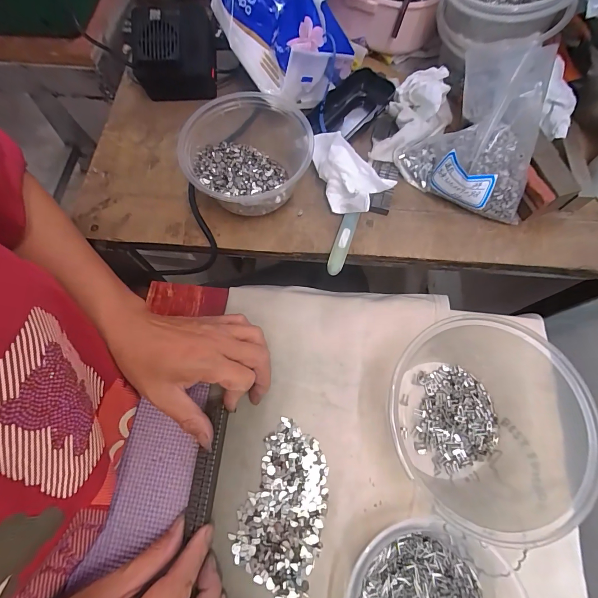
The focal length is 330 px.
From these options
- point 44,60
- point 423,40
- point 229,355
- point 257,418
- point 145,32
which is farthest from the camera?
point 44,60

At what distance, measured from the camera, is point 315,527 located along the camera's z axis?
0.258 m

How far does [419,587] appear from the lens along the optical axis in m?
0.238

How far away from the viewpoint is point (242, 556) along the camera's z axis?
0.252 m

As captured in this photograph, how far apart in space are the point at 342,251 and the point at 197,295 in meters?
0.153

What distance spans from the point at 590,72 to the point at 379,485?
43.3 cm

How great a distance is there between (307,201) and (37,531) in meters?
0.313

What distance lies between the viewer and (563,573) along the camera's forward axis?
0.845ft

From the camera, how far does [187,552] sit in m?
0.229

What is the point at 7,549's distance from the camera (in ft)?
0.570

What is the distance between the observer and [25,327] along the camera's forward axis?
6.86 inches

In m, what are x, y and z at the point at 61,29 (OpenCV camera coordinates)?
(-0.312, -0.355, 0.434)

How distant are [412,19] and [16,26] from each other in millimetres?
512

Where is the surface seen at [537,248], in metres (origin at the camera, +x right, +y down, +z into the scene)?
(0.223, -0.047, 0.309)

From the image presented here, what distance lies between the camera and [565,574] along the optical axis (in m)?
0.257

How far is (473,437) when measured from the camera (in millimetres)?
287

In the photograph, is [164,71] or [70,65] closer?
[164,71]

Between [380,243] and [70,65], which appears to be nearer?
[380,243]

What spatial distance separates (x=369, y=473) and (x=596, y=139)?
396mm

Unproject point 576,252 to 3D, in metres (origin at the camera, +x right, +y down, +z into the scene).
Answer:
(0.257, -0.043, 0.306)

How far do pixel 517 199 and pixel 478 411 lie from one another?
0.193 meters

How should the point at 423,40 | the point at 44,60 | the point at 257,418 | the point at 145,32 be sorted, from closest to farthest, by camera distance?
1. the point at 257,418
2. the point at 145,32
3. the point at 423,40
4. the point at 44,60

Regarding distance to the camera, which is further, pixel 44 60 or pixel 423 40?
pixel 44 60
